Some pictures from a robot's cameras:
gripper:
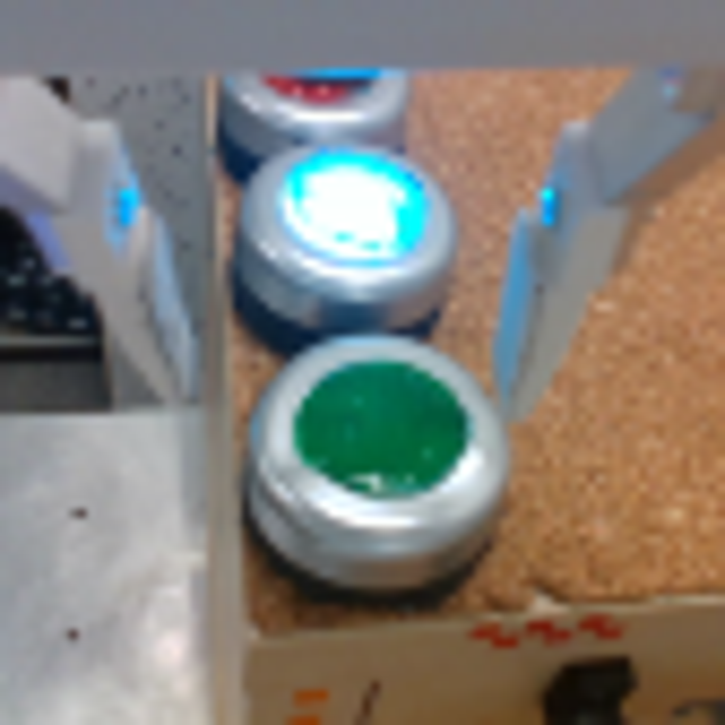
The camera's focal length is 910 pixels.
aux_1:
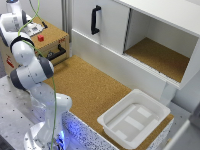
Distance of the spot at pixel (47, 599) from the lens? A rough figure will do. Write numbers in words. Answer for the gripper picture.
Twenty-seven inches.
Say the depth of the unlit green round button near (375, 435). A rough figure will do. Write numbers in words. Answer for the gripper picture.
Nine inches.
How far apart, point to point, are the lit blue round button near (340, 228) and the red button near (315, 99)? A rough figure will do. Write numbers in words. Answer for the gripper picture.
Three inches.
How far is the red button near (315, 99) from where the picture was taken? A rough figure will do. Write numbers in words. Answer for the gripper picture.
Twelve inches.
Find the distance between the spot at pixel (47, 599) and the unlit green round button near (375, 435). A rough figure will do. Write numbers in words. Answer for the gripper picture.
Twenty-two inches.
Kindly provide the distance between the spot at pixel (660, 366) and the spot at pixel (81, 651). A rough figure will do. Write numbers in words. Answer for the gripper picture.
Twenty-one inches.
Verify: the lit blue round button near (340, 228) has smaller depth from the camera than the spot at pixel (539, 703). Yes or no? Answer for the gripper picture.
Yes.
